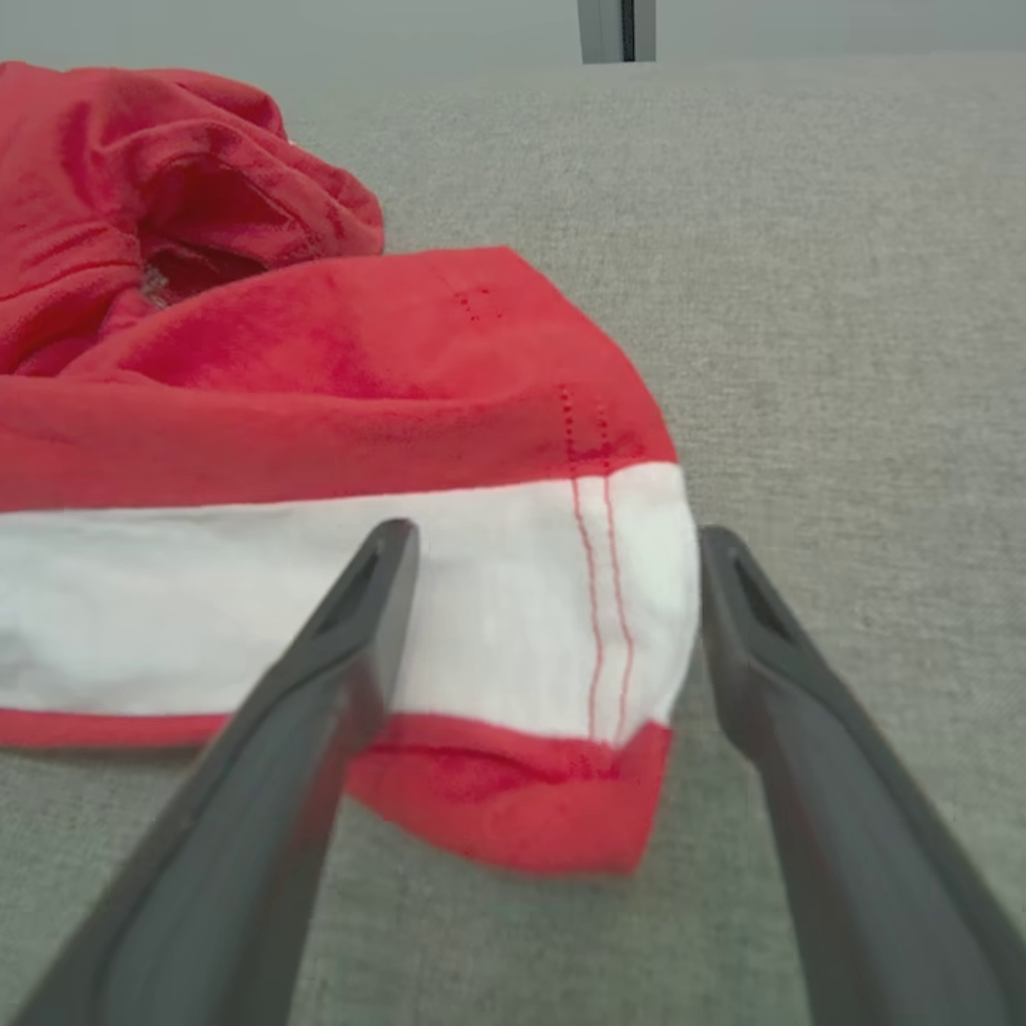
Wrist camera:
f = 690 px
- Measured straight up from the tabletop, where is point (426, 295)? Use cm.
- Its height is 3.3 cm.
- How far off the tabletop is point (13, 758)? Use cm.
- It's 0.0 cm up.
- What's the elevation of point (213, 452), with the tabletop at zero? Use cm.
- It's 3.4 cm up.
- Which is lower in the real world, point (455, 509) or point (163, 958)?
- It's point (455, 509).
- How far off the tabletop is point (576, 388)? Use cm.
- Its height is 3.5 cm.
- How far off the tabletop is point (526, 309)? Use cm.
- It's 3.1 cm up.
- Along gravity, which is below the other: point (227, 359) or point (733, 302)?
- It's point (733, 302).
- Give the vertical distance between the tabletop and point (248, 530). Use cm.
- Its height is 2.5 cm.
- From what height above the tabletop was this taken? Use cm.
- The camera is at 11.2 cm.
